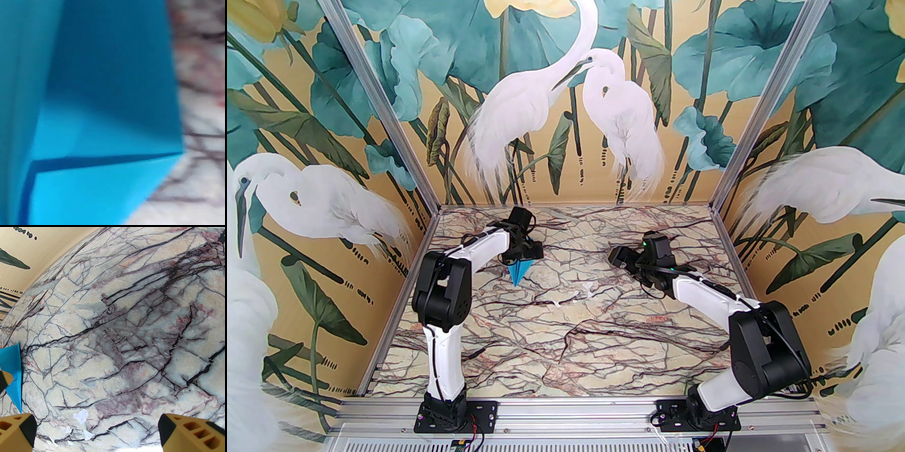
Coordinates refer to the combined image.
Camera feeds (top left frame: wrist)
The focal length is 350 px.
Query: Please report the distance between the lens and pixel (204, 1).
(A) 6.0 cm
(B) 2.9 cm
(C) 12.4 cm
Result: C
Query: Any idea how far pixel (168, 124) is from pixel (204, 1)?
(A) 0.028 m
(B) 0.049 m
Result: B
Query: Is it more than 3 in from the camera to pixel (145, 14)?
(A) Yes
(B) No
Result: A
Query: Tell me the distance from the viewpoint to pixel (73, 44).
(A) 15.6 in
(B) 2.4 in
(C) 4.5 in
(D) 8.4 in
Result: C
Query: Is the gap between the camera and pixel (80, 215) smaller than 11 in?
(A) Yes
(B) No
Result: A
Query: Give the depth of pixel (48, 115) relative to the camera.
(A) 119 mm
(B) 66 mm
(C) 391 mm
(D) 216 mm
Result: A
